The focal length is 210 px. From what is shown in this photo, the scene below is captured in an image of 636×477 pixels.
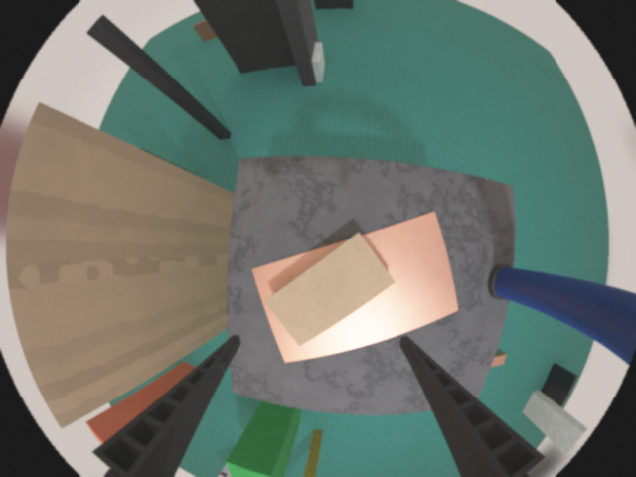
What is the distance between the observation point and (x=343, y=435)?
129.7 cm

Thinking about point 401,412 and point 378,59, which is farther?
point 378,59

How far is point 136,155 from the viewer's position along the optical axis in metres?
0.37

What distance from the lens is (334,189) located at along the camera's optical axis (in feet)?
1.45

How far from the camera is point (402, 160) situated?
52.77 inches

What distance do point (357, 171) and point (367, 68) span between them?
1.71 m

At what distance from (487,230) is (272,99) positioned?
1781 mm

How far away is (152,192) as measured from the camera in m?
0.45

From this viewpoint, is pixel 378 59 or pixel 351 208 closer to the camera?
pixel 351 208

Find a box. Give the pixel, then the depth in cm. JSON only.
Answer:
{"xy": [330, 290], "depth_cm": 37.7}

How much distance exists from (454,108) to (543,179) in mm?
1197

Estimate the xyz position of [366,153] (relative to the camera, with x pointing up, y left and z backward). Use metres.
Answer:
(0.603, -0.342, -1.374)

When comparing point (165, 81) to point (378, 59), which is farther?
point (378, 59)

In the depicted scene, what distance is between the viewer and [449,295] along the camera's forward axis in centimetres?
39.9

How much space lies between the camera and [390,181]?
42.8cm

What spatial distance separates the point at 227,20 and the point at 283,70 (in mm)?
746

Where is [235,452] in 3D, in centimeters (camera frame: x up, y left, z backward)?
(-111.8, 43.3, -61.4)

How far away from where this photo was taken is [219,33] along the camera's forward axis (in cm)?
97.1
